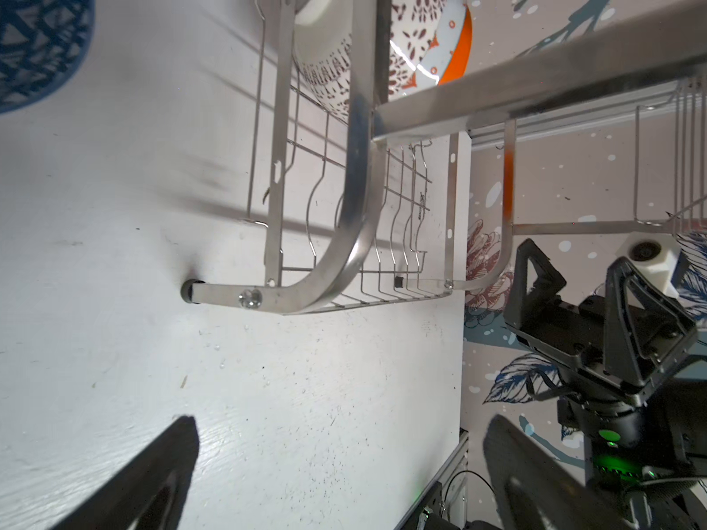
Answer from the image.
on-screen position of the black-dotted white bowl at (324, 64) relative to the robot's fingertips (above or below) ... above
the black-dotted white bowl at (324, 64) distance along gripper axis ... 15.1 cm
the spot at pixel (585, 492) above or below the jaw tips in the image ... below
